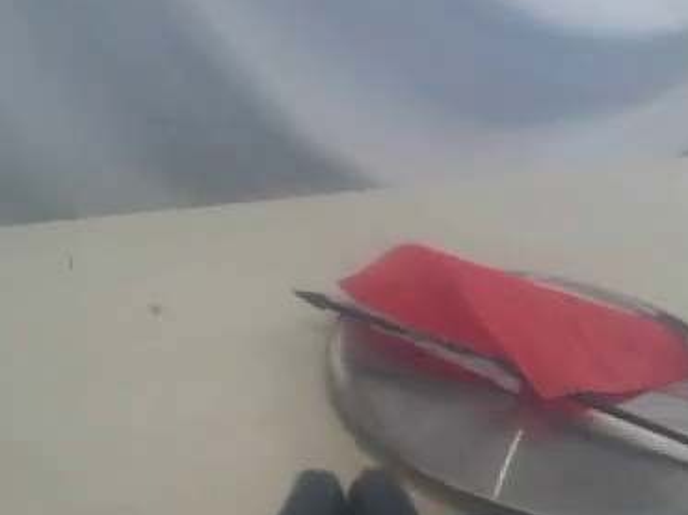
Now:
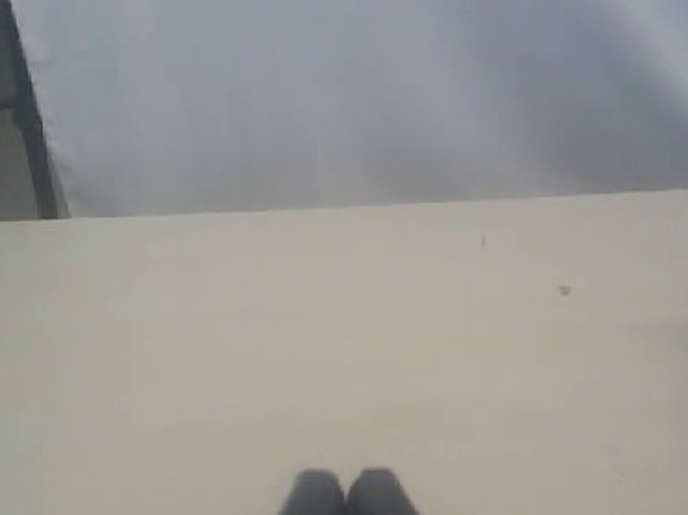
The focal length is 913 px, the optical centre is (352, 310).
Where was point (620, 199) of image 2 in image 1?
[210, 213]
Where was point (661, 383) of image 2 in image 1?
[248, 394]
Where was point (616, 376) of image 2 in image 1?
[205, 392]
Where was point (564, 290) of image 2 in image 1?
[154, 310]
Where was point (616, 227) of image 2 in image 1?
[206, 241]
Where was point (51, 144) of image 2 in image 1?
out of view
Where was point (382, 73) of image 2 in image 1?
out of view
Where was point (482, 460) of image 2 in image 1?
[65, 503]
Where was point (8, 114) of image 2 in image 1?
out of view
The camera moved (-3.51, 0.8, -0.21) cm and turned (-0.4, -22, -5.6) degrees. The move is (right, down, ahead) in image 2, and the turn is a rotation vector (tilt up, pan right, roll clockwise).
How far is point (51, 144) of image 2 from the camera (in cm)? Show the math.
Match in image 1: out of view, so can't triangulate
Depth ≈ 108.7 cm
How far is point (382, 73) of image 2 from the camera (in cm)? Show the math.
Match in image 1: out of view, so can't triangulate
Depth ≈ 106.6 cm
